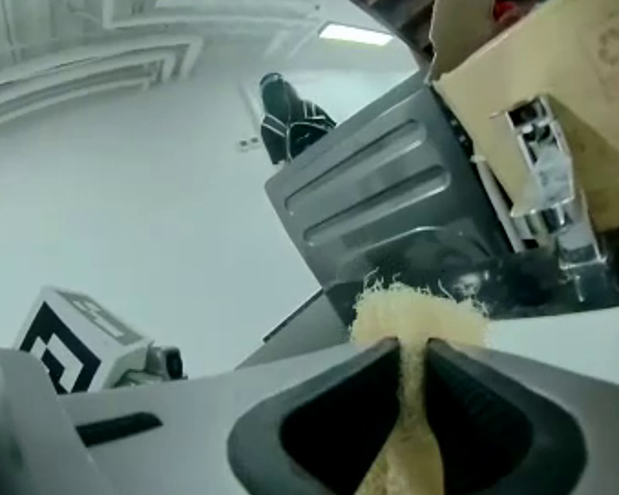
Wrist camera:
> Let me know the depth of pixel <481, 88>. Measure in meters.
0.208 meters
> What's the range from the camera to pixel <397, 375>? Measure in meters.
0.103 meters
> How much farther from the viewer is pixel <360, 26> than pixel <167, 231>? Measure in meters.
0.329 meters
